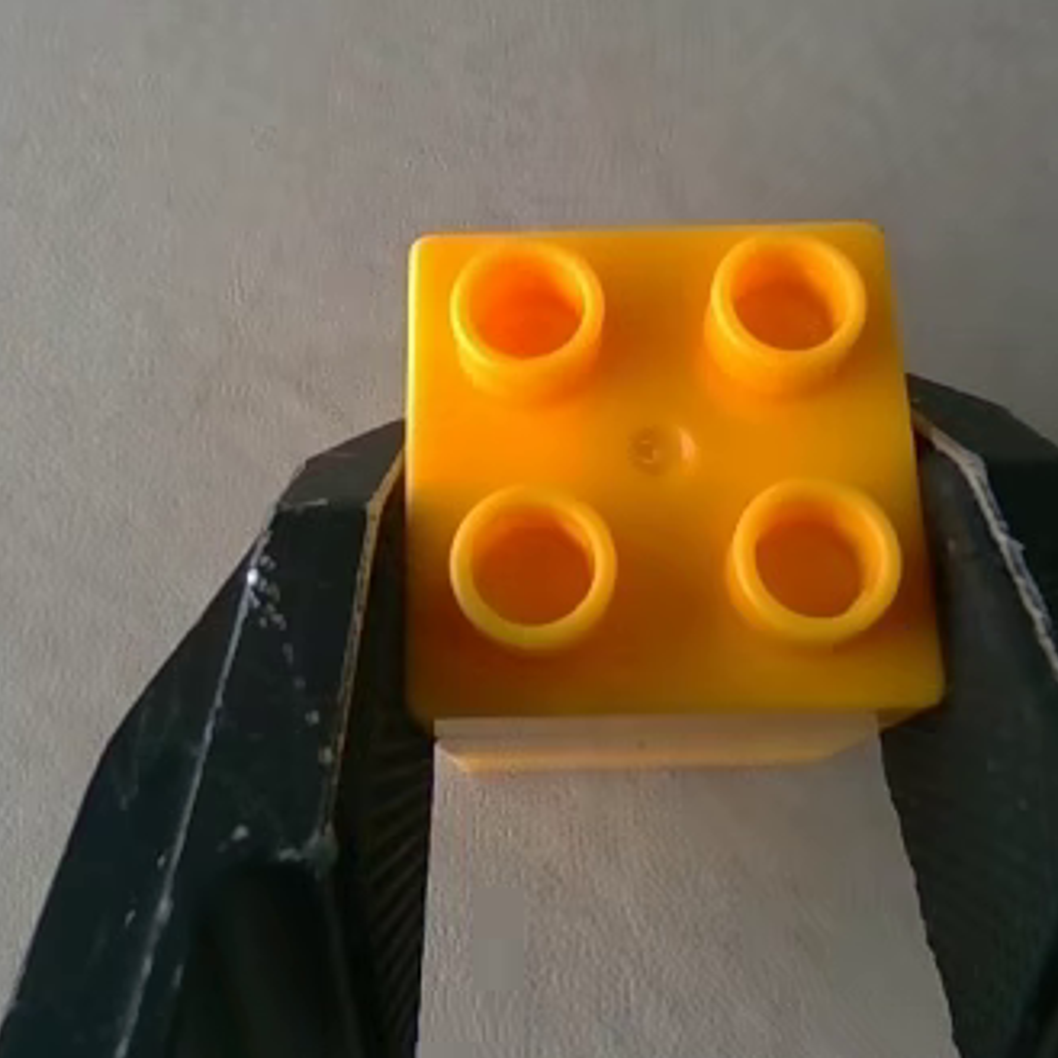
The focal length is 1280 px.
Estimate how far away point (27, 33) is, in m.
0.154
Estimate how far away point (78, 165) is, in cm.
14.7
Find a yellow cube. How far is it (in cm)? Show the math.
Pixel: (651, 490)
Endpoints: (407, 505), (918, 487)
Size in the image = sqrt((918 - 407)**2 + (505 - 487)**2) = 511 px
Physical size ~ 3.2 cm
Depth = focal length * physical size / size in the image = 1280 * 3.2 / 511 = 8.0 cm
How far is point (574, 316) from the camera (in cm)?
8.6
